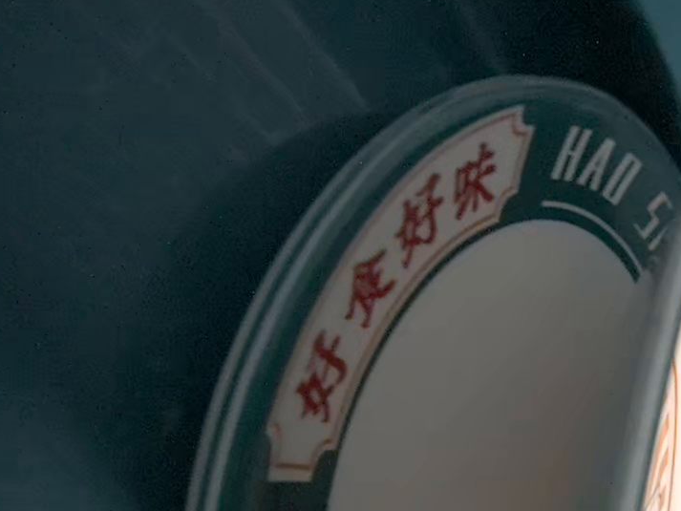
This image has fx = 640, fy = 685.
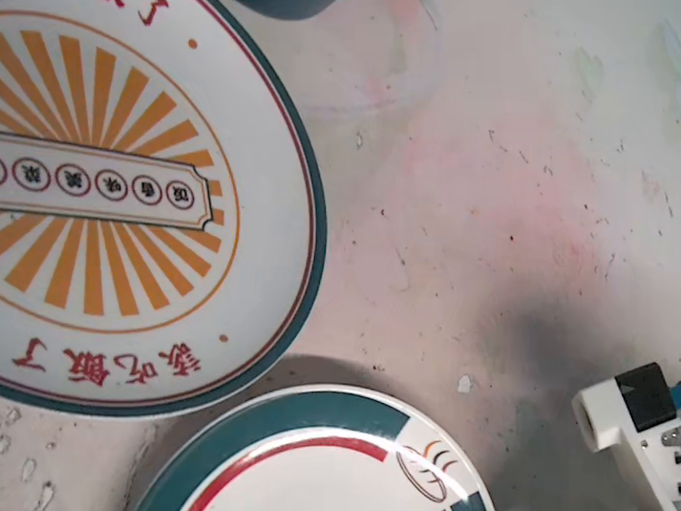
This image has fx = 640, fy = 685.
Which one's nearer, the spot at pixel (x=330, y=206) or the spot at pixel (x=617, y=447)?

It's the spot at pixel (x=617, y=447).

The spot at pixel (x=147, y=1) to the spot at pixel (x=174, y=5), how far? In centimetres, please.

About 1.0 cm.

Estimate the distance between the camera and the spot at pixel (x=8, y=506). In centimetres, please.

Around 25.0 cm.

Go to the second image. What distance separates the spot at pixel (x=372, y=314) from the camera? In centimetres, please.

It's 35.3 cm away.

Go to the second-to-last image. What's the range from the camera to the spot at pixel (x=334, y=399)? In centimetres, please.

It's about 10.9 cm away.

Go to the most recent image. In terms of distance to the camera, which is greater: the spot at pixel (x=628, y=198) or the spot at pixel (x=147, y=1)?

It's the spot at pixel (x=628, y=198).

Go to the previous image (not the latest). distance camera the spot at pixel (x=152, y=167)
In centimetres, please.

Roughly 11.1 cm.

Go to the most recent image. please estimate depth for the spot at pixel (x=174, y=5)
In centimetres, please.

Close to 33.2 cm.

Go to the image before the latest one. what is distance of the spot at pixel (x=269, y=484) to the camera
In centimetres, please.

Looks like 9.9 cm.

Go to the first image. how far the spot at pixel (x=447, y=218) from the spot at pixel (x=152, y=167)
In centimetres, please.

Somewhere around 4.7 cm.

